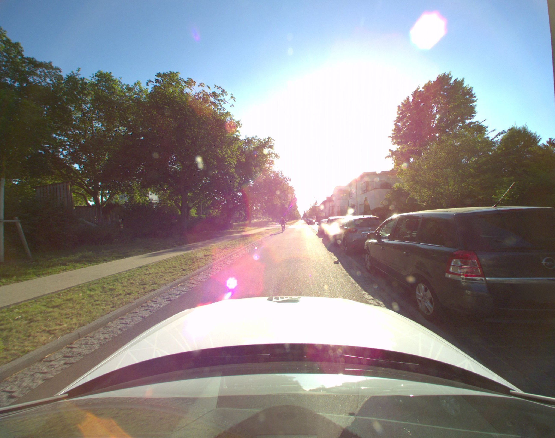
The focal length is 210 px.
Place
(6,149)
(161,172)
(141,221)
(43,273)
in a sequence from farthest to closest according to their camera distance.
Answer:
(141,221) → (161,172) → (6,149) → (43,273)

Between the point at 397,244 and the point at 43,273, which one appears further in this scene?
the point at 43,273

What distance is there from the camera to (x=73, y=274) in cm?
558

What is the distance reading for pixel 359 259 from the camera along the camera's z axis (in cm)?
727

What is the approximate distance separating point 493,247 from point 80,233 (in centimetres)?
1456

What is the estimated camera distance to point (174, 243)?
472 inches

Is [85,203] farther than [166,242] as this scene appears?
Yes

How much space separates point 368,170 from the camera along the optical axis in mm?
29174

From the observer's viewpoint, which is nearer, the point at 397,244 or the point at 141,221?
the point at 397,244

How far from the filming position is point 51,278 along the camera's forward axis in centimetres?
511

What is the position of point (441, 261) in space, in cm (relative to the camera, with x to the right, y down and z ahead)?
(208, 55, 269)

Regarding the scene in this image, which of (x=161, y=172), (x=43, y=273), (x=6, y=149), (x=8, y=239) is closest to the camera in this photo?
(x=43, y=273)

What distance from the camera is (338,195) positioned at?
53.7 meters

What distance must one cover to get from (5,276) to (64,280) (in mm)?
1796

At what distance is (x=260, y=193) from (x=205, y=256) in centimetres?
2589

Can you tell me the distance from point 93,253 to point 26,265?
1.81 meters

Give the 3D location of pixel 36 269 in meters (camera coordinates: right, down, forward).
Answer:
(-6.90, 1.44, 5.86)

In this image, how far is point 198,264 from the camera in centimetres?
694

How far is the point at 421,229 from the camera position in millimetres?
3201

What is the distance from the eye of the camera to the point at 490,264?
92.8 inches

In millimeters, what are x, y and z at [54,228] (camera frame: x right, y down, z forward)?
(-9343, 445, 8566)

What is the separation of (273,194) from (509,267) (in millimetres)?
30840

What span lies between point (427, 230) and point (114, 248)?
449 inches
